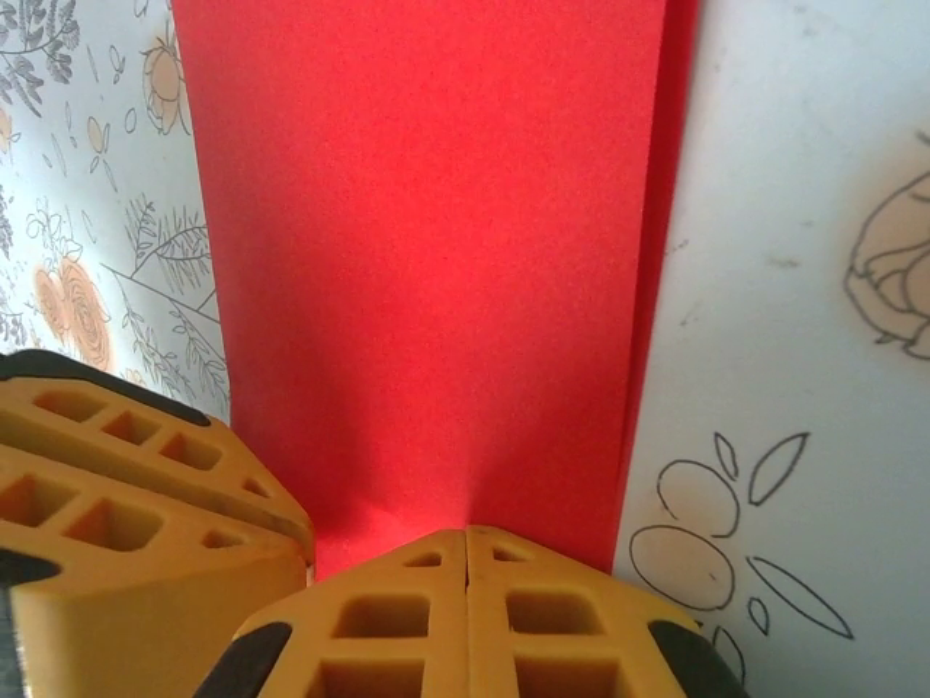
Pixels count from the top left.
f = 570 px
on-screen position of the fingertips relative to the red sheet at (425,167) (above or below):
Below.
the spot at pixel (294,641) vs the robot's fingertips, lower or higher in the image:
Lower.
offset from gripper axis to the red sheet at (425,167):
Left by 0.6 centimeters, then up by 5.9 centimeters.
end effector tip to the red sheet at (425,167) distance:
6.1 centimeters.
